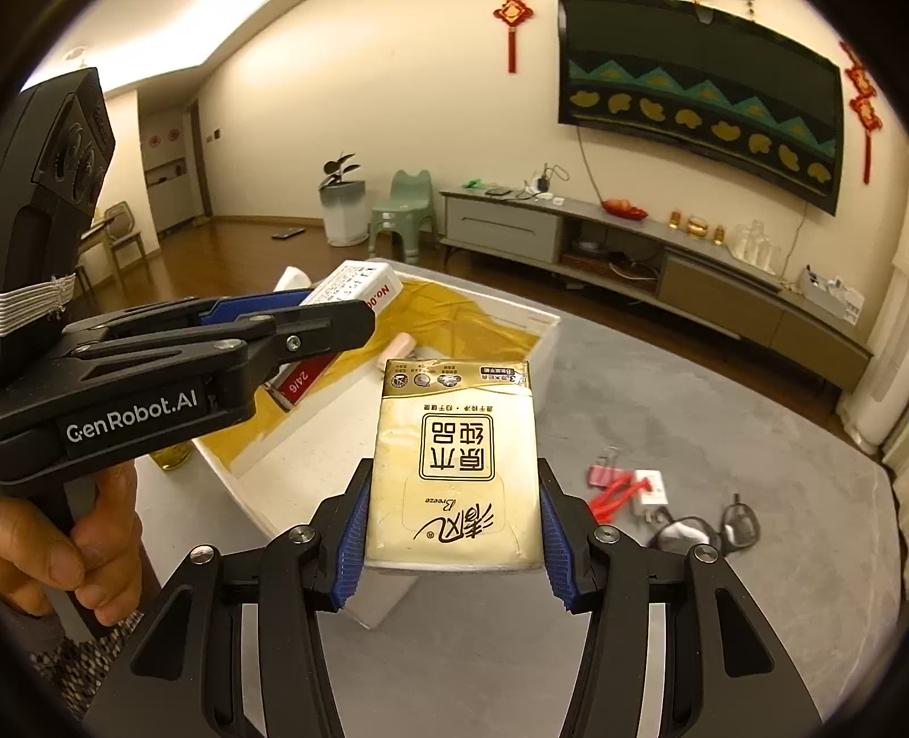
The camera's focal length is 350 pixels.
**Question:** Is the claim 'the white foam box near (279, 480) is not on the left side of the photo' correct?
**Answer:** no

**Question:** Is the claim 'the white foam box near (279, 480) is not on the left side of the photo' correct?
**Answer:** no

